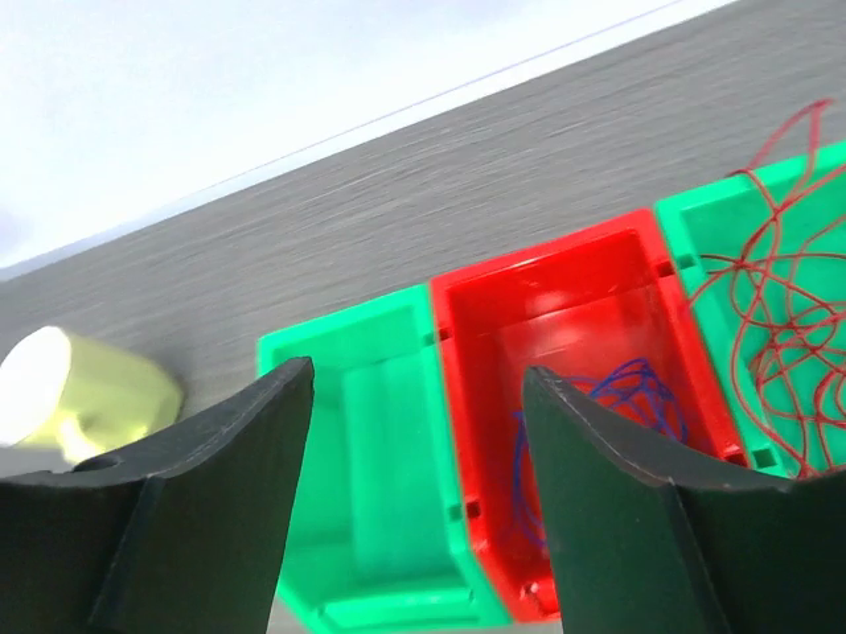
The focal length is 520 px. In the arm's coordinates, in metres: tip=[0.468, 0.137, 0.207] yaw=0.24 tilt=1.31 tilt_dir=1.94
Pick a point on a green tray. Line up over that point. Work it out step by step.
Green tray: at (380, 560)
Going straight down, the gripper lands at: (555, 460)
Error right in the picture: about -0.117 m
Error up in the picture: about -0.056 m
Picture right, in the arm's axes = (cos(yaw), sin(yaw)) = (cos(0.24), sin(0.24)) = (0.971, 0.238)
Picture up, in the arm's axes = (-sin(yaw), cos(yaw)) = (-0.238, 0.971)
Move = error right * picture right + error up * picture up = -0.117 * (0.971, 0.238) + (-0.056) * (-0.238, 0.971) = (-0.100, -0.082) m
New position = tip + move = (0.468, 0.137) + (-0.100, -0.082) = (0.368, 0.055) m
Length of the move = sqrt((-0.100)^2 + (-0.082)^2) = 0.129 m
Lined up already (within 0.02 m)? 0.129 >= 0.02, so no
